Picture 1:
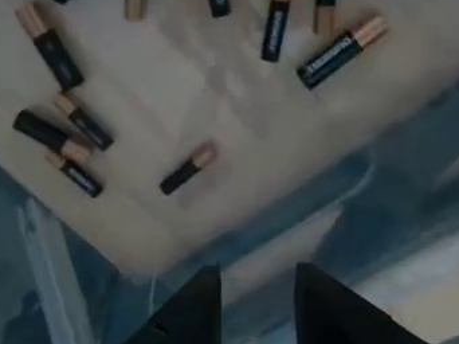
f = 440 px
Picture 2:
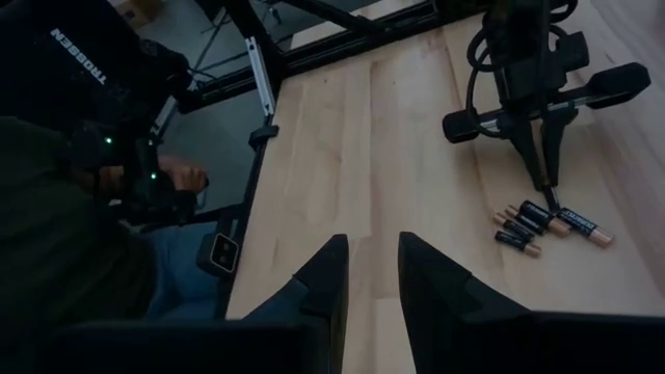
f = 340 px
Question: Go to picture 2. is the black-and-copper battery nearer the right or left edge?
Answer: Right

